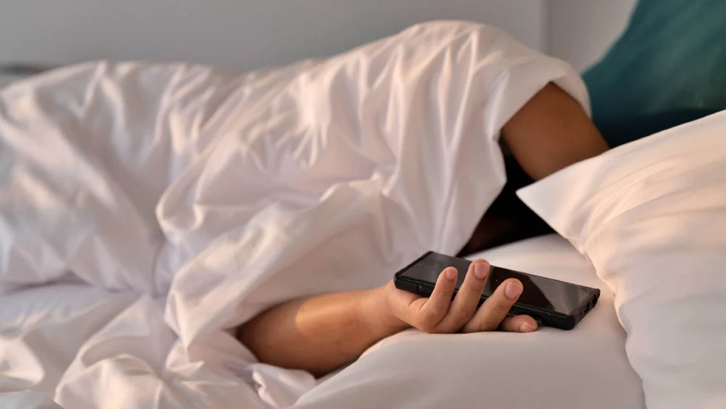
Q: What's the end-to-end length of the black smartphone at (530,302) (inches)? No need to be exact.
A: 6 inches
Q: Tell me the distance from the viewpoint to the black smartphone at (530,302). [inches] No need to be exact.
A: 28 inches
